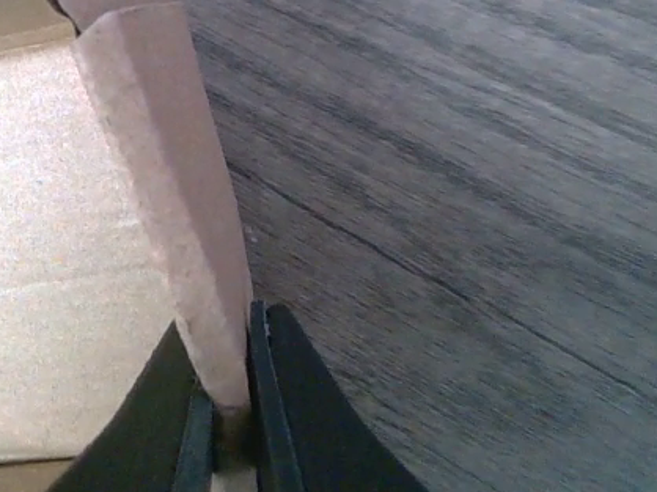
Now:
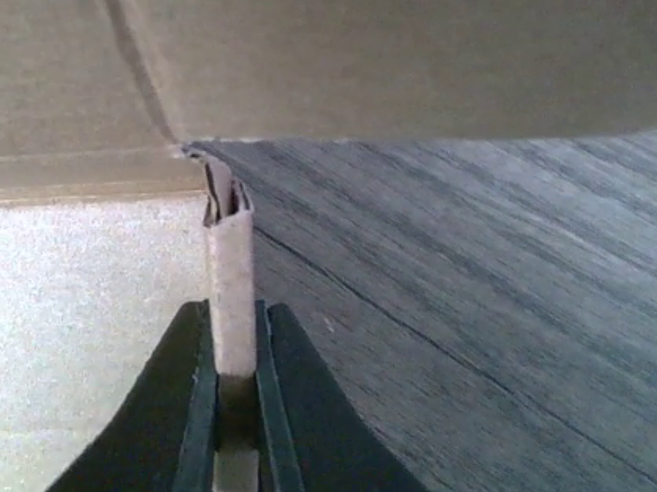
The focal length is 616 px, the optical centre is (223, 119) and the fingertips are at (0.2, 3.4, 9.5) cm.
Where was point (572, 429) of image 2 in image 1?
[540, 337]
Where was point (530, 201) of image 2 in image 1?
[495, 67]
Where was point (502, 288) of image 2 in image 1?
[458, 177]
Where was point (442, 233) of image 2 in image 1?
[386, 115]
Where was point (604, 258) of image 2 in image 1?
[588, 131]
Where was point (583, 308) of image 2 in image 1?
[560, 194]
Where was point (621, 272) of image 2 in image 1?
[610, 147]
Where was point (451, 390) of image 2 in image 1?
[397, 301]
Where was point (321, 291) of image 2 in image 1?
[240, 194]
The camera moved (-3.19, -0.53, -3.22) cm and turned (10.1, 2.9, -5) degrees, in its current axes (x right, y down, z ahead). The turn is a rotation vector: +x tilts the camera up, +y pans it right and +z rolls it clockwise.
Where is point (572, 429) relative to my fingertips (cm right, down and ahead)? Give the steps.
Match in image 1: (540, 337)
Lens distortion: small
With the camera's turn undone = (540, 337) rotated by (-10.1, -2.9, 5) degrees = (501, 489)
Parallax in x = 501 − 572 = -71 px
Pixels from centre = 501 − 223 = 278 px
Depth = (focal length × move right − pixels from centre × move ahead) / parallax = (616 × (-3.19) − 278 × (-3.22)) / (-71) = (-1965.04 − (-895.16)) / (-71) = -1069.88 / (-71) = 15.1 cm
Right of the camera ≈ 8.7 cm
Down from the camera ≈ 7.7 cm
Offset = (right, down, depth) − fingertips = (8.7, 7.7, 15.1) − (0.2, 3.4, 9.5) = (8.5, 4.3, 5.6) cm
Would closing now pinch that exact spot? no
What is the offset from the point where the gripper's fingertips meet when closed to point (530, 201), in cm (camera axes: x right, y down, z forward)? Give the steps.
Match in image 1: (495, 67)
Lens distortion: small
With the camera's turn undone = (495, 67) rotated by (-10.1, -2.9, 5) degrees = (458, 198)
Parallax in x = 458 − 530 = -72 px
Pixels from centre = 458 − 223 = 235 px
Depth = (focal length × move right − pixels from centre × move ahead) / parallax = (616 × (-3.19) − 235 × (-3.22)) / (-72) = (-1965.04 − (-756.7)) / (-72) = -1208.34 / (-72) = 16.8 cm
Right of the camera = (x − centre x) × depth / focal length = (530 − 223) × 16.8 / 616 = 8.4 cm
Down from the camera = (y − centre y) × depth / focal length = (201 − 119) × 16.8 / 616 = 2.2 cm
Offset = (right, down, depth) − fingertips = (8.4, 2.2, 16.8) − (0.2, 3.4, 9.5) = (8.2, -1.2, 7.3) cm
Would closing now pinch that exact spot? no
